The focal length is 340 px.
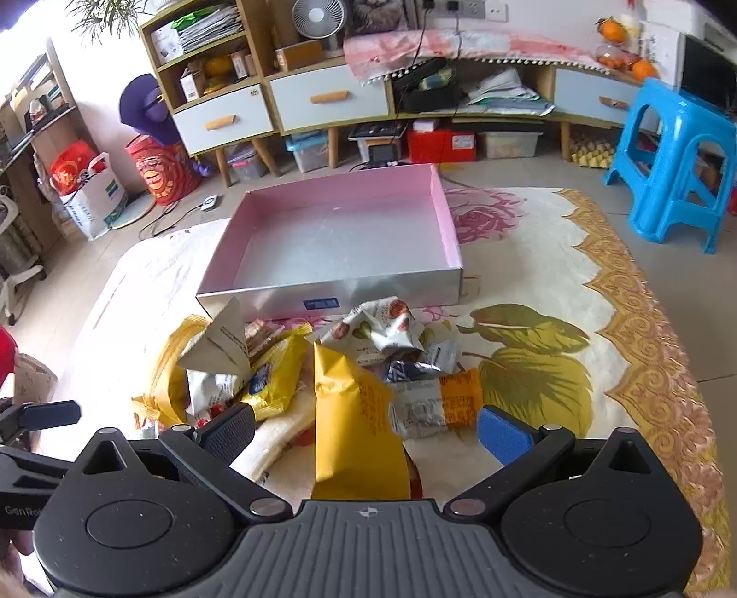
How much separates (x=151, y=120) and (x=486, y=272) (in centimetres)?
138.1

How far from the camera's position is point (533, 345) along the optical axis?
27.4 centimetres

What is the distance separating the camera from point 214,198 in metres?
1.19

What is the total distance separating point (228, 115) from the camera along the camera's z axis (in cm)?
95.3

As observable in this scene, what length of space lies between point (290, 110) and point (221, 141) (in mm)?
293

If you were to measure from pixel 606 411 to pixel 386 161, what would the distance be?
2.993 ft

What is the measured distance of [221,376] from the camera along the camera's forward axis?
24.5 centimetres

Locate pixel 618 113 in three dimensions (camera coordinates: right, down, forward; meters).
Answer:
(0.877, -0.749, 0.793)

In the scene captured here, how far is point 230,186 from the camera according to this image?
1.24 m

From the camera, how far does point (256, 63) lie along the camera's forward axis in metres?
0.82

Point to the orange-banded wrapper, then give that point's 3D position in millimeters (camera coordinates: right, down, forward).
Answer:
(437, 405), at (49, 58, 243)

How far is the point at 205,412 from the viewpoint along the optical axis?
0.25 meters

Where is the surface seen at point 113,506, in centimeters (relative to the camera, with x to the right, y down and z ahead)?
(-4.9, 3.4, 4.4)

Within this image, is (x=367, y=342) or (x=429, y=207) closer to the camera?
(x=367, y=342)

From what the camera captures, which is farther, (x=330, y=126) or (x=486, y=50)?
(x=330, y=126)

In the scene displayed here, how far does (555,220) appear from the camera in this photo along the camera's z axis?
0.37 m

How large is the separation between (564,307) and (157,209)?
162.1 centimetres

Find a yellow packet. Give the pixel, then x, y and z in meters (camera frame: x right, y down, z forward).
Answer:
(357, 432), at (-0.007, 0.055, 0.171)

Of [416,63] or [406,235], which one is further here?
[416,63]
